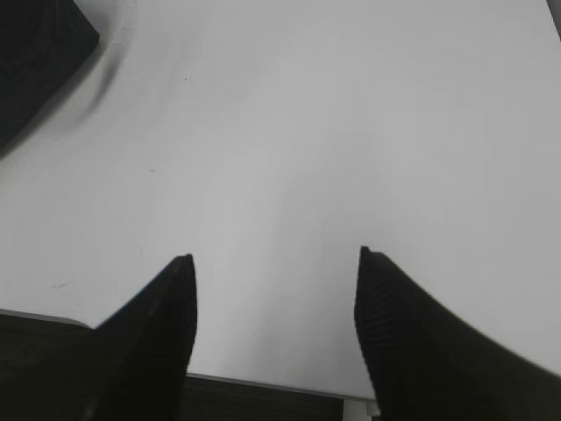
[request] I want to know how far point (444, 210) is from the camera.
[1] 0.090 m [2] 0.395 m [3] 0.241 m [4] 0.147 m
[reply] [2] 0.395 m
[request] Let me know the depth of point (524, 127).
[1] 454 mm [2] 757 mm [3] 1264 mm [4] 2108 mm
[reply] [1] 454 mm
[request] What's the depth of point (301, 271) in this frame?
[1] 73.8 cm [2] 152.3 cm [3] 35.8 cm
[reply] [3] 35.8 cm
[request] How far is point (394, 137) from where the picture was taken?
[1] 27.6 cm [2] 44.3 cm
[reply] [2] 44.3 cm
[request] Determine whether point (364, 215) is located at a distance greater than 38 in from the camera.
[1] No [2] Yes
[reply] [1] No
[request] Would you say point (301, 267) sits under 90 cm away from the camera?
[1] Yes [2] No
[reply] [1] Yes
